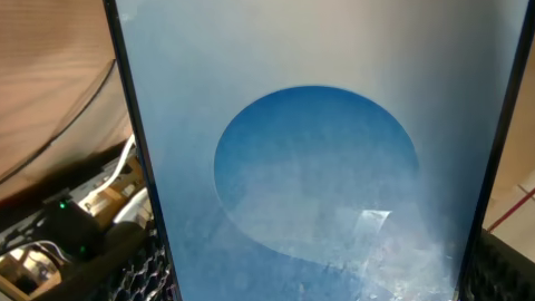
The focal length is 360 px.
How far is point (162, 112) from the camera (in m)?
0.08
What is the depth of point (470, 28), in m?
0.07
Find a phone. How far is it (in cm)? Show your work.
Location: (321, 39)
Edge pixels: (132, 118), (509, 118)
Size in pixels = 509 - 132 = 377 px
Physical size ≈ 8.0 cm
Distance = focal length * physical size / size in pixels = 360 * 8.0 / 377 = 7.6 cm
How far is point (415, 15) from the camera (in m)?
0.07
